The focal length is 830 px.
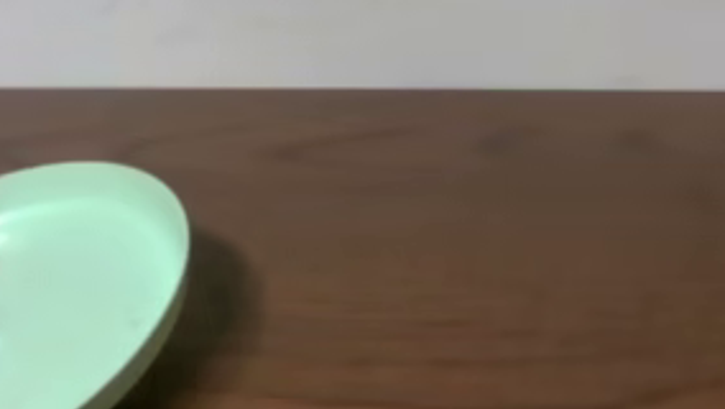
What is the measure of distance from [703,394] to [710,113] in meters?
0.287

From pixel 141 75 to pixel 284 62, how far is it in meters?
0.110

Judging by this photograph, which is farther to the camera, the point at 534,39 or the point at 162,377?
the point at 534,39

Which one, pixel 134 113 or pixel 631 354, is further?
pixel 134 113

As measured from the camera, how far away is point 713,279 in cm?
39.5

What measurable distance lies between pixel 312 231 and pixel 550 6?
9.86 inches

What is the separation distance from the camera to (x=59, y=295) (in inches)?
14.65

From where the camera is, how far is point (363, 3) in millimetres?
591

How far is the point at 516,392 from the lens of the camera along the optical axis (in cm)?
33.9

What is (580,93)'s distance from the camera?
598 millimetres

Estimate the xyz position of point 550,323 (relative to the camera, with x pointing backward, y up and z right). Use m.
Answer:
(-0.375, -0.055, 0.087)

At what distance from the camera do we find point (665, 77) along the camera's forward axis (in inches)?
23.19

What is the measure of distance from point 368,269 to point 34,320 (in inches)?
6.09

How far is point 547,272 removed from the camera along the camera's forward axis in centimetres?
40.9

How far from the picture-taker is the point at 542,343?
36.3 centimetres

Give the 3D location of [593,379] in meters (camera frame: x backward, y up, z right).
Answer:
(-0.341, -0.074, 0.098)

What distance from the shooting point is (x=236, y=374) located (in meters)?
0.361

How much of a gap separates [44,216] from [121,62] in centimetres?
25.2

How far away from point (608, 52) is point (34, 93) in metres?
0.428

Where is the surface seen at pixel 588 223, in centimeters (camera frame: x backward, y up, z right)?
(-44.7, -1.1, 12.5)

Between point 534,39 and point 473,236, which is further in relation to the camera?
point 534,39
